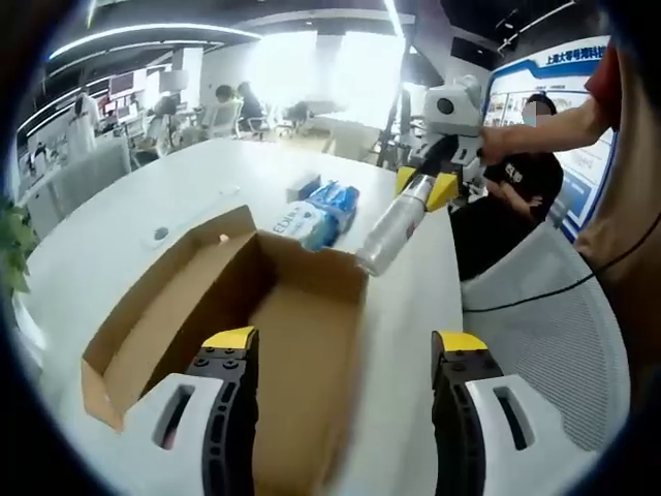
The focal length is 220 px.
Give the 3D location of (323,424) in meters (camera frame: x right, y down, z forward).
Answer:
(-0.017, 0.191, 0.169)

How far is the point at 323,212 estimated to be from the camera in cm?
38.4

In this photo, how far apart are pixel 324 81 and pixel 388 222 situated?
5013mm

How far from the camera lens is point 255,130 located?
2917mm

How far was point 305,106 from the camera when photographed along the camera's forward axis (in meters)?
4.027

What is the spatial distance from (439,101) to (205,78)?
22.102ft

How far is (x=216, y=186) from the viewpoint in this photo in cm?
53.3

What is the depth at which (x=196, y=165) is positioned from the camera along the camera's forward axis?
0.643 m

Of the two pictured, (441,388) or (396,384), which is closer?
(441,388)

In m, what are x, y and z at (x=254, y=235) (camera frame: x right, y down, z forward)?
(-0.109, -0.008, 0.265)

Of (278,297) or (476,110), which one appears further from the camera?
(278,297)

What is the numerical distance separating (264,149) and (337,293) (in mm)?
789

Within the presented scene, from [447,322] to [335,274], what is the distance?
201mm

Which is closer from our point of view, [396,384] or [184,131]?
[396,384]

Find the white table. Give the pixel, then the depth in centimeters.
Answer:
(155, 207), 41.5 centimeters

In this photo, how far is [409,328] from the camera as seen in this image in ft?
0.956

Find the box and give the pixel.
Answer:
[238,320]

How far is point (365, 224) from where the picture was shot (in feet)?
1.600

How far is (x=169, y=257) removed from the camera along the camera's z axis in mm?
268
